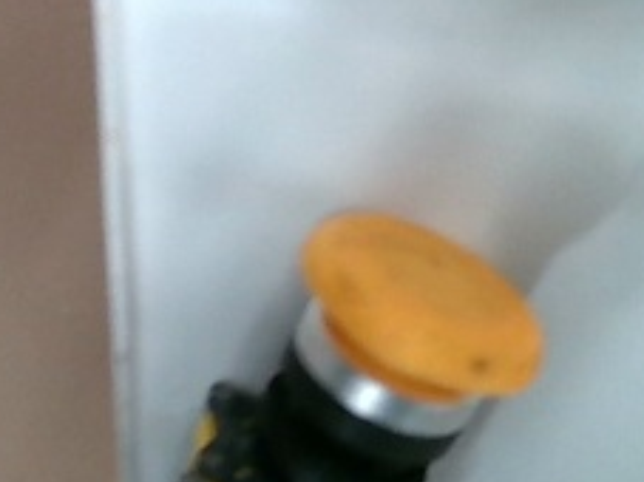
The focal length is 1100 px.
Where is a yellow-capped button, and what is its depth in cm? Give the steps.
Position in the image: (424, 316)
Edge pixels: (305, 249), (532, 377)
Apparent size = sqrt((532 - 305)^2 + (377 - 249)^2) = 261 px
Real size ≈ 3.7 cm
Depth = focal length * real size / apparent size = 1100 * 3.7 / 261 = 15.6 cm
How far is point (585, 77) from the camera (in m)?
0.159
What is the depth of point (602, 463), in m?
0.184
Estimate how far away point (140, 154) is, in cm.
17.6
